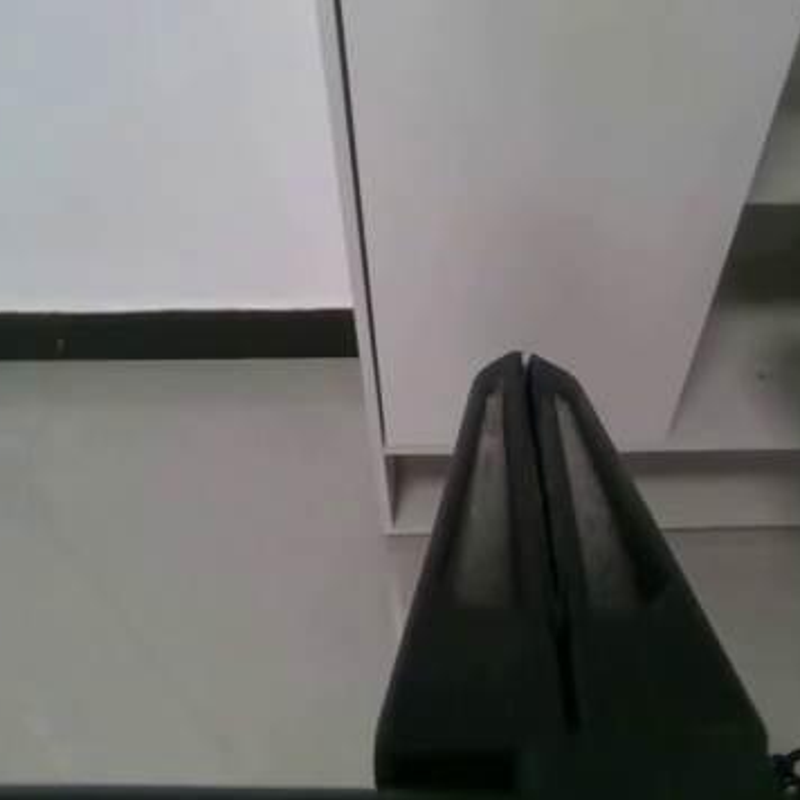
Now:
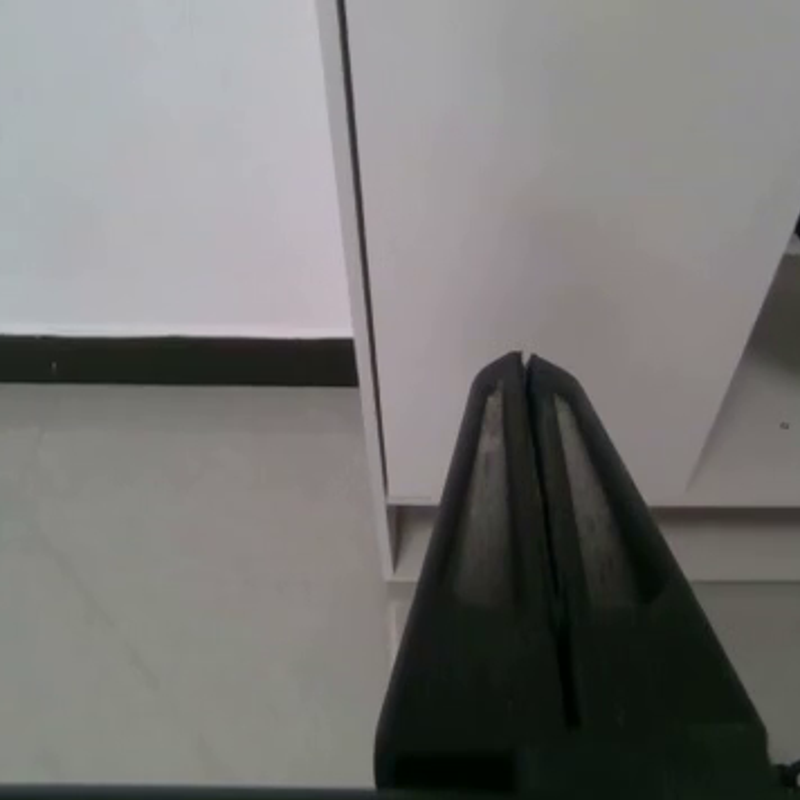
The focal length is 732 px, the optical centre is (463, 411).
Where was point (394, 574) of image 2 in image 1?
[393, 527]
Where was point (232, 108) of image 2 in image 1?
[229, 85]
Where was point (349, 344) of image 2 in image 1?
[349, 315]
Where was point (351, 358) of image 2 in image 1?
[351, 328]
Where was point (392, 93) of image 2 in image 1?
[383, 49]
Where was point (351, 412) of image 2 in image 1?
[352, 381]
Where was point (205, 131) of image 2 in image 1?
[203, 107]
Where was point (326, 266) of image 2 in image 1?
[321, 237]
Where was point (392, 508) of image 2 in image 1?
[390, 459]
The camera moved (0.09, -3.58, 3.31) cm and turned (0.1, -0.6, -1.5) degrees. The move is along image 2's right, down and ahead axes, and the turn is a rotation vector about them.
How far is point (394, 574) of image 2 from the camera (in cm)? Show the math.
In image 1: (393, 527)
Lens distortion: small
With the camera's turn undone = (393, 527) rotated by (-0.1, 0.6, 1.5) degrees = (398, 526)
Shift in y = 526 - 574 = -48 px
Pixels from centre = 526 - 411 = 115 px
Depth = (focal length * move down - pixels from centre * move ahead) / shift = (732 * (-3.58) - 115 * 3.31) / (-48) = (-2620.56 - 380.65) / (-48) = -3001.21 / (-48) = 62.5 cm
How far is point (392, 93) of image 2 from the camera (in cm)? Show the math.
In image 1: (383, 49)
Lens distortion: small
With the camera's turn undone = (383, 49) rotated by (-0.1, 0.6, 1.5) degrees = (400, 49)
Shift in y = 49 - 93 = -44 px
Pixels from centre = 49 - 411 = -362 px
Depth = (focal length * move down - pixels from centre * move ahead) / shift = (732 * (-3.58) - (-362) * 3.31) / (-44) = (-2620.56 - (-1198.22)) / (-44) = -1422.34 / (-44) = 32.3 cm
